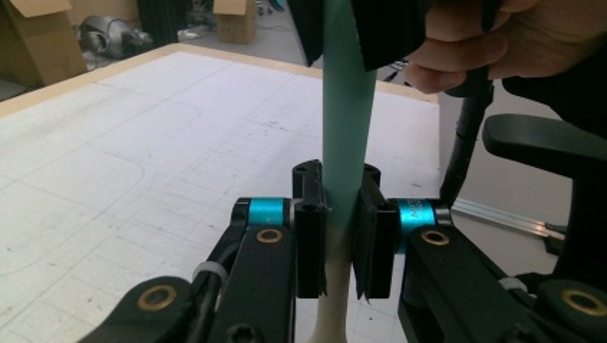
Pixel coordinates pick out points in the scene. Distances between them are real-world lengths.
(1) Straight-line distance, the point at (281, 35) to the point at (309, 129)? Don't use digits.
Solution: three hundred seven centimetres
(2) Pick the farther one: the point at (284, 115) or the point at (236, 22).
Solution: the point at (236, 22)
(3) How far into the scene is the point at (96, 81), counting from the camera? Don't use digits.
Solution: forty-seven centimetres
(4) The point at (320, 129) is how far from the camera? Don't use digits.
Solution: forty centimetres
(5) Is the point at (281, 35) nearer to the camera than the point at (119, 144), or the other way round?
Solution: the point at (119, 144)
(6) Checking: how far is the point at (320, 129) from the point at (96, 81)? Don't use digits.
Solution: thirty-six centimetres
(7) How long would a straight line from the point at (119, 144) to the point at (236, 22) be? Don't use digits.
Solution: two hundred seventy-three centimetres
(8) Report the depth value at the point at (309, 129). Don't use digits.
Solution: forty centimetres
